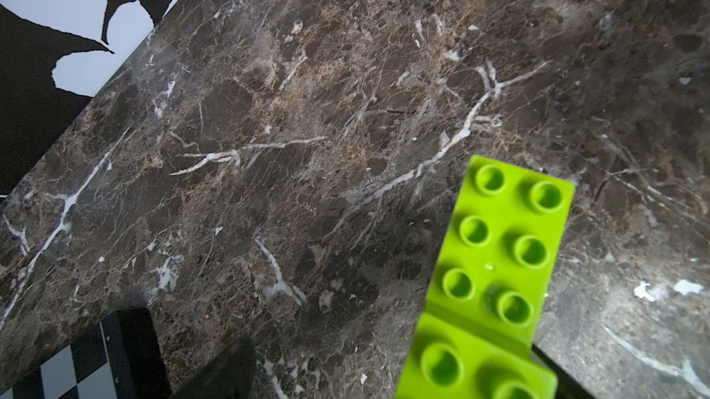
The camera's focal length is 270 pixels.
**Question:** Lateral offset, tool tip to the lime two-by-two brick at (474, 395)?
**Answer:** 22 millimetres to the right

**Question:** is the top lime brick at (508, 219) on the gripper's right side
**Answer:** yes

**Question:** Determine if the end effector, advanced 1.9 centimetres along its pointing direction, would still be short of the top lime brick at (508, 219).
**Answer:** no

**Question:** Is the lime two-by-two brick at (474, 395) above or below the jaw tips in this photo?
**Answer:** below

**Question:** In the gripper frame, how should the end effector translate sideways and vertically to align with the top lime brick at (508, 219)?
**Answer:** 41 millimetres to the right and 45 millimetres up

